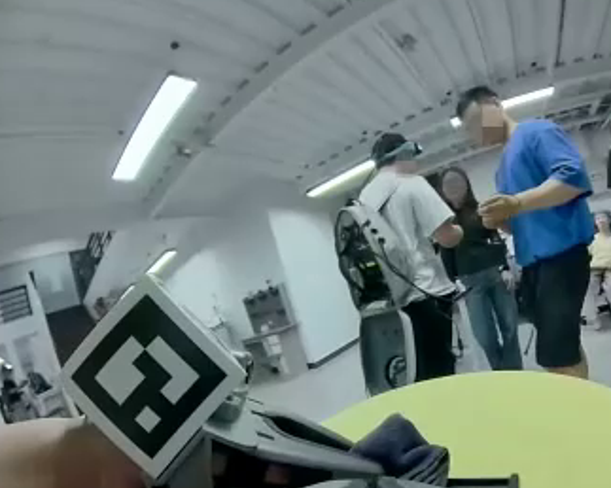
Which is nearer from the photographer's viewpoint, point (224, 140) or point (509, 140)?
point (509, 140)

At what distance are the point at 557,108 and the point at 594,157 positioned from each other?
3.837 feet

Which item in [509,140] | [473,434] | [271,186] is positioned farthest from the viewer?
[271,186]

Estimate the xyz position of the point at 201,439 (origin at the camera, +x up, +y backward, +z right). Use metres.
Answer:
(-0.085, -0.111, -0.053)

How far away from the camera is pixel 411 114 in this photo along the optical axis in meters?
3.711

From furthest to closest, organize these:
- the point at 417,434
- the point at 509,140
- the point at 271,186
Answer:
the point at 271,186 > the point at 509,140 > the point at 417,434

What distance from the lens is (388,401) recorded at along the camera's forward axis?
20.35 inches

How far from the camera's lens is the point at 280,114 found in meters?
3.266

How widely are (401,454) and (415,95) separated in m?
3.902

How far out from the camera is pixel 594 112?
3.257 metres

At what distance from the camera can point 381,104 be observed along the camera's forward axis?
11.310 ft

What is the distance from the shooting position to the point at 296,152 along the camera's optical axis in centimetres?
416.2

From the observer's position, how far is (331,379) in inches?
123.91

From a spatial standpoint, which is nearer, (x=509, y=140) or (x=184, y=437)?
(x=184, y=437)

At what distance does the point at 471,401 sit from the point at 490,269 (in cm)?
148.5

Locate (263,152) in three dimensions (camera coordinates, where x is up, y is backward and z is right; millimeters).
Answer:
(1200, -3942, -552)

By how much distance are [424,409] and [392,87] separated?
3484 mm

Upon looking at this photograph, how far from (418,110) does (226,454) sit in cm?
426.9

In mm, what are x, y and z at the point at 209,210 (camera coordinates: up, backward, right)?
(562, -4803, -1539)

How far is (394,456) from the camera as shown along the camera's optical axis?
0.153m

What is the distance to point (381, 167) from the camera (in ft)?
4.530

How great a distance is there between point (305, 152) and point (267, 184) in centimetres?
76.1

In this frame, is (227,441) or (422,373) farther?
(422,373)
